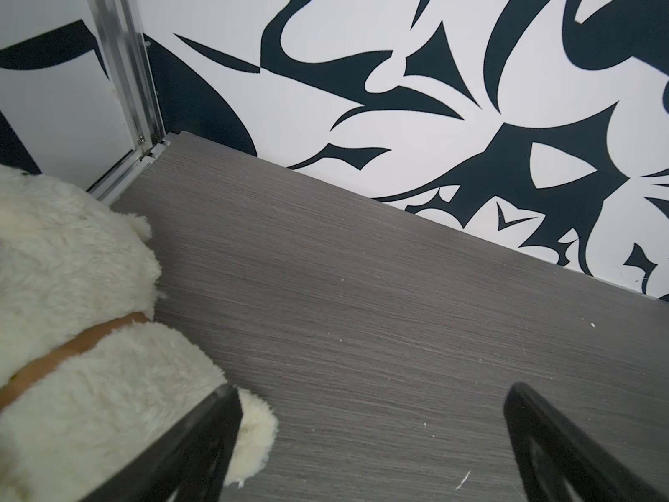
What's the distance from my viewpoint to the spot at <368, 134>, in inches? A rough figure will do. 16
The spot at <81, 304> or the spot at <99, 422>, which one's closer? spot at <99, 422>
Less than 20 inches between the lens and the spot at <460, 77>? yep
